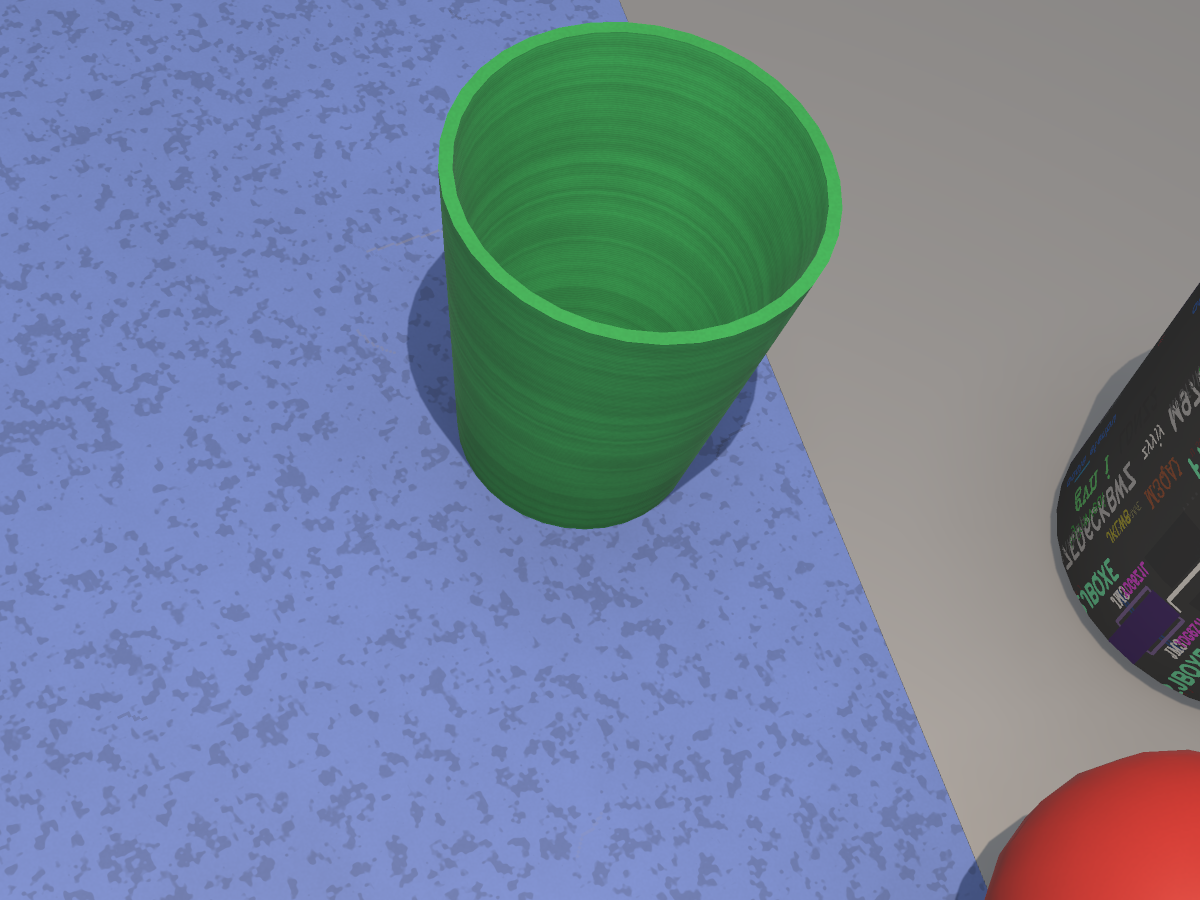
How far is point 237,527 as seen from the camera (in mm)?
456

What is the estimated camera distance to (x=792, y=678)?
1.502 feet

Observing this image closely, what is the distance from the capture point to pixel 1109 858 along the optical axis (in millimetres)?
371

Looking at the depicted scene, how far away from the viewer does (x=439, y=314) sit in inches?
19.56

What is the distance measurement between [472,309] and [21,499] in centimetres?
12.8

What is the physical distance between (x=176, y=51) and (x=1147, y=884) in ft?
1.110

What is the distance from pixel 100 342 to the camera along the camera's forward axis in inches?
18.76

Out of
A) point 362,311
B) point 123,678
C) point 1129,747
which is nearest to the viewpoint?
point 123,678

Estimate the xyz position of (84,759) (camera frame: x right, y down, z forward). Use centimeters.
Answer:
(-11.4, 6.9, 42.1)

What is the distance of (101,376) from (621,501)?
133mm

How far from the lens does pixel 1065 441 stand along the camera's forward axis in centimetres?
50.6

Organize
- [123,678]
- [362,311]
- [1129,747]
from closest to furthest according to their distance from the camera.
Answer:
[123,678], [1129,747], [362,311]

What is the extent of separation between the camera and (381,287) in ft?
1.635

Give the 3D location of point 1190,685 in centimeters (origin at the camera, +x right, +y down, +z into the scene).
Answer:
(14.3, 5.7, 46.0)

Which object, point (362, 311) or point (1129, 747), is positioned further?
point (362, 311)

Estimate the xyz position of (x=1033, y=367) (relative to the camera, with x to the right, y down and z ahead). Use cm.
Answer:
(11.8, -2.2, 51.7)

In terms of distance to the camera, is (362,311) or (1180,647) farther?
(362,311)

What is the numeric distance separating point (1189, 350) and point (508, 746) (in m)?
0.176

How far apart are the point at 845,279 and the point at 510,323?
16.0 cm

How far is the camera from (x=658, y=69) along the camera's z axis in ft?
1.405

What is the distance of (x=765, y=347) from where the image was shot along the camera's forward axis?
406 millimetres

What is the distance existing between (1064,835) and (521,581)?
0.145 metres

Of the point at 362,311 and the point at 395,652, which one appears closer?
the point at 395,652
